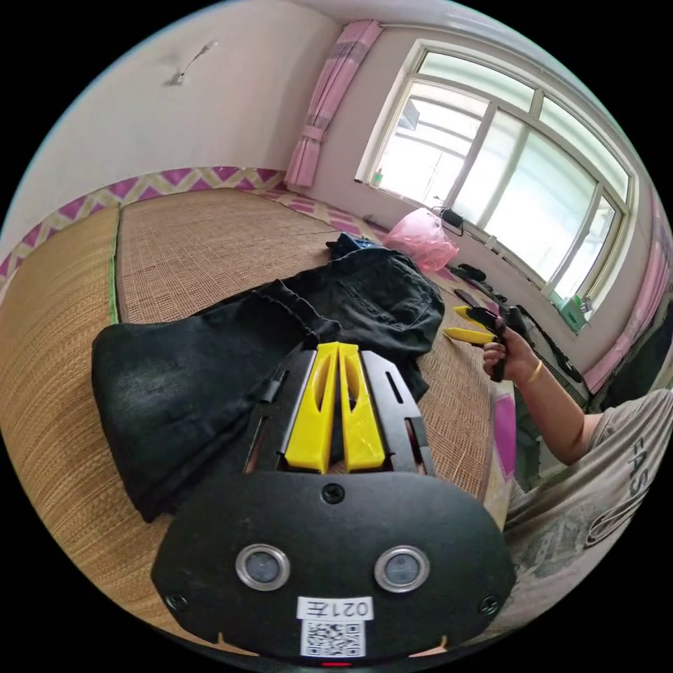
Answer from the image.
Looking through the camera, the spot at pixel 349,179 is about 146.6 centimetres away.
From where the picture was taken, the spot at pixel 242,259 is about 50.8 centimetres away.
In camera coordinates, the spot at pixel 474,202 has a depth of 114.7 centimetres.
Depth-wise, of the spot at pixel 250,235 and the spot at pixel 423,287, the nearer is the spot at pixel 423,287.
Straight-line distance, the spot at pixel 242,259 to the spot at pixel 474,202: 178.8 centimetres.
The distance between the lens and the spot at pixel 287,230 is 78.4 centimetres.
